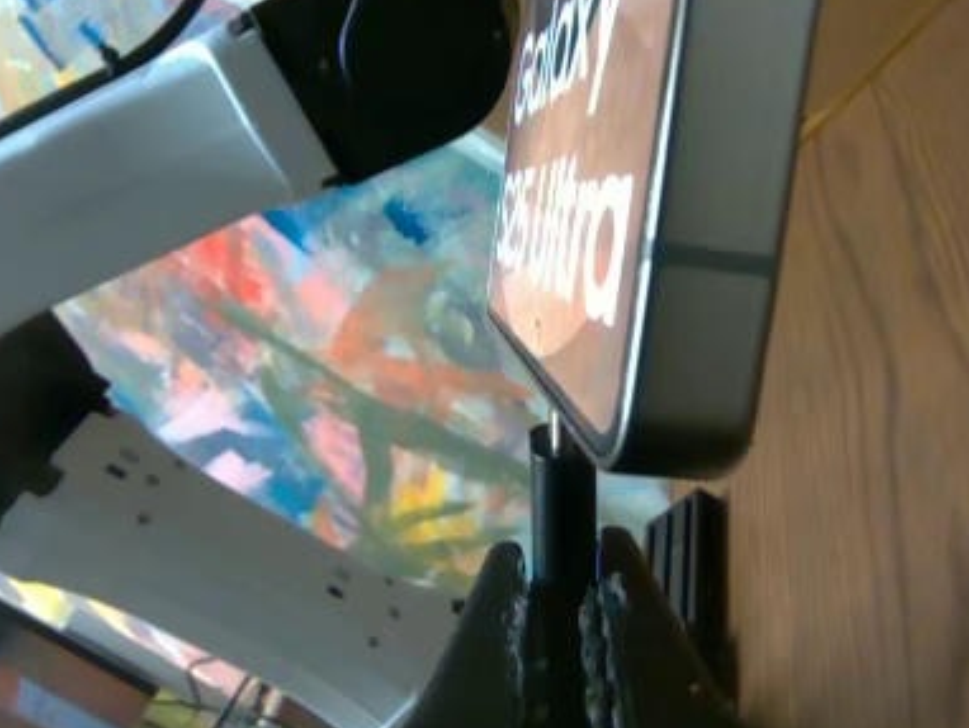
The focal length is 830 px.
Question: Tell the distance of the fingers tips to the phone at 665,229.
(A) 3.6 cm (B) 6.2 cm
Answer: (B) 6.2 cm

